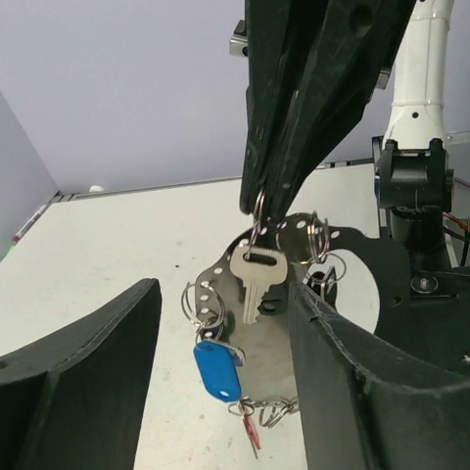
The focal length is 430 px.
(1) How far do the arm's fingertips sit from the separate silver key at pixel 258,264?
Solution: 3.2 cm
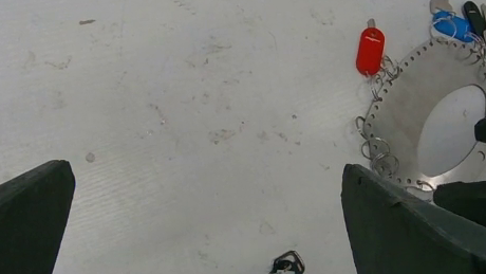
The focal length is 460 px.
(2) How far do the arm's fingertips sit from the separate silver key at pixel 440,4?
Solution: 40.0 cm
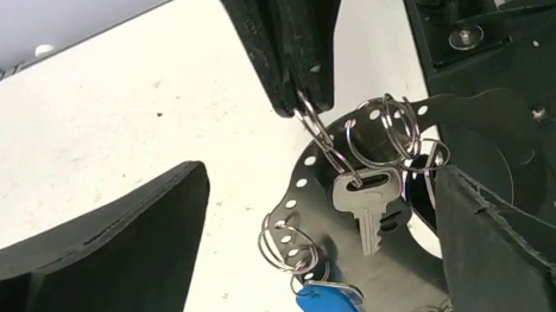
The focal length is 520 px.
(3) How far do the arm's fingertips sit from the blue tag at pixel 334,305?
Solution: 7.8 cm
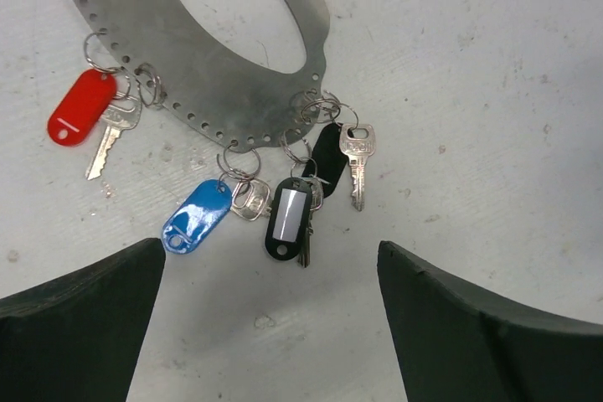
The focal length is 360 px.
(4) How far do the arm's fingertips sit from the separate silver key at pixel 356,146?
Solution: 10.3 cm
